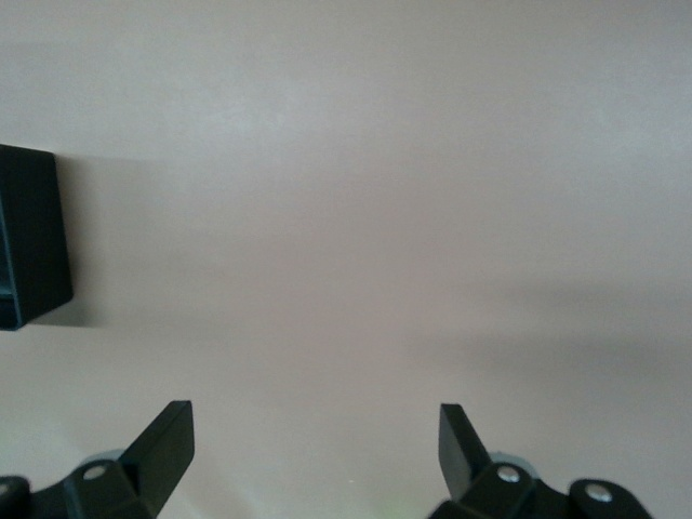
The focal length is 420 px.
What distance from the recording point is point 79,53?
558 millimetres

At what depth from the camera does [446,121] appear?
1.683 feet

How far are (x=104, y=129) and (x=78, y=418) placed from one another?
46.7 centimetres

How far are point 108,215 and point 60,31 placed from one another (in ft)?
0.816

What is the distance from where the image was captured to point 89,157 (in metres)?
0.587

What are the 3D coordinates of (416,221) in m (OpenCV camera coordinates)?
(0.088, -0.052, 0.542)

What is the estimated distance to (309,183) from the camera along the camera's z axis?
21.70 inches

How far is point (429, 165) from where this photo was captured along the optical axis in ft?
1.727

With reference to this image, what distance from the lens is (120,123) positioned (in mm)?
570

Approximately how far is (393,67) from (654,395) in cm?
54.2

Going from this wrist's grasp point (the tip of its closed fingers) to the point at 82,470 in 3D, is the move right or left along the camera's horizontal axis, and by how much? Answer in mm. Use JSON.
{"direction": "left", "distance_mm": 54}

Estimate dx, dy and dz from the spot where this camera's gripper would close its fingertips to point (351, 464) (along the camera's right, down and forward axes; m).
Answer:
(0.016, 0.247, 0.465)

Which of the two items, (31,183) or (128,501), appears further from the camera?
(31,183)

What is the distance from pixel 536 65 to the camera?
48.7cm

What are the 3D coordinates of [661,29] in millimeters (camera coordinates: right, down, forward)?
(348, -258, 463)

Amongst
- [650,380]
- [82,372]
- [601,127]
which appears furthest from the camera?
[82,372]

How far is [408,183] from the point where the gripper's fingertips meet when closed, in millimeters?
412

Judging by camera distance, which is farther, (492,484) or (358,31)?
(358,31)

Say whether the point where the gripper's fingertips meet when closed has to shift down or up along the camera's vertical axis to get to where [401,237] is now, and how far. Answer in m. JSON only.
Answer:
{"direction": "up", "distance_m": 0.091}

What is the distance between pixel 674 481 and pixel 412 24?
2.270 ft

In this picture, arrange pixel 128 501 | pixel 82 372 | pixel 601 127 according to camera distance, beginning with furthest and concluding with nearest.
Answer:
pixel 82 372
pixel 601 127
pixel 128 501

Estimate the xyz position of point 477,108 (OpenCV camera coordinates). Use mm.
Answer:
(156, -185, 505)

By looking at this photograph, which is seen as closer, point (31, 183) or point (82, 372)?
point (31, 183)

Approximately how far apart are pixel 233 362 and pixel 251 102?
369 millimetres

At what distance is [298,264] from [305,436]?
265 millimetres

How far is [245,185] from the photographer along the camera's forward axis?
563 mm

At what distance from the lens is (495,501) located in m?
0.095
